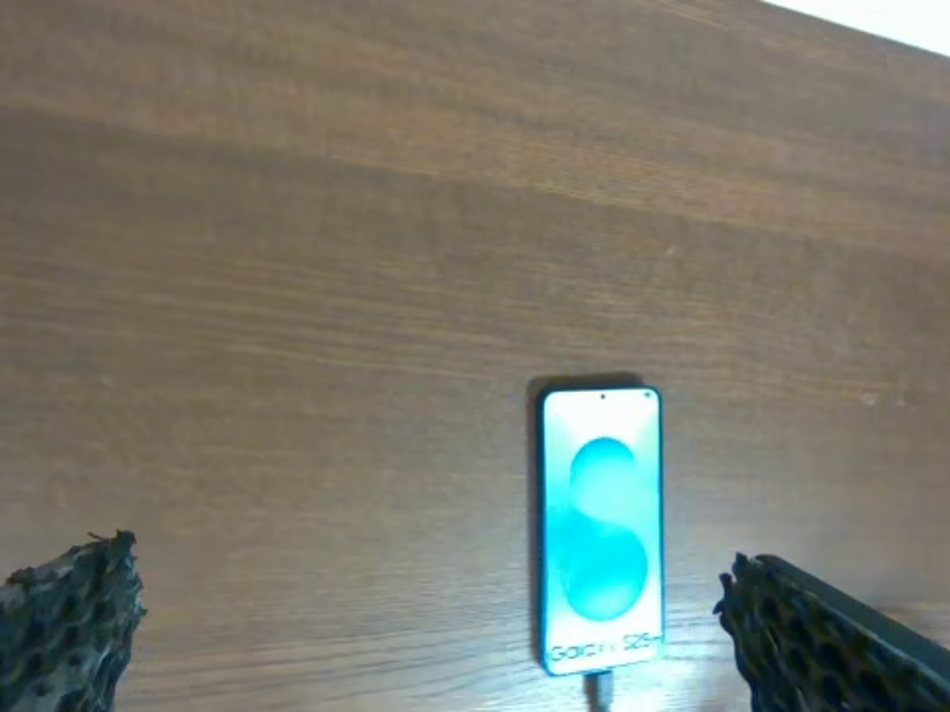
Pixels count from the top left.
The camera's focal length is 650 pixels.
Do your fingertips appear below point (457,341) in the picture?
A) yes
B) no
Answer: A
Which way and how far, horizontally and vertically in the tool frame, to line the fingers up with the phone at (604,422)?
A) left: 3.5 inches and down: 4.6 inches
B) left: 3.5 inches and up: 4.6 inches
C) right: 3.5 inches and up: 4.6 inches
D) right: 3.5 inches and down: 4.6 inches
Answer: D
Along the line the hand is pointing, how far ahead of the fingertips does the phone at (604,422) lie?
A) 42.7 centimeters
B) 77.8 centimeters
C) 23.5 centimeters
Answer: C
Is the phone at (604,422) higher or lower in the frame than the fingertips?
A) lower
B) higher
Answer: B
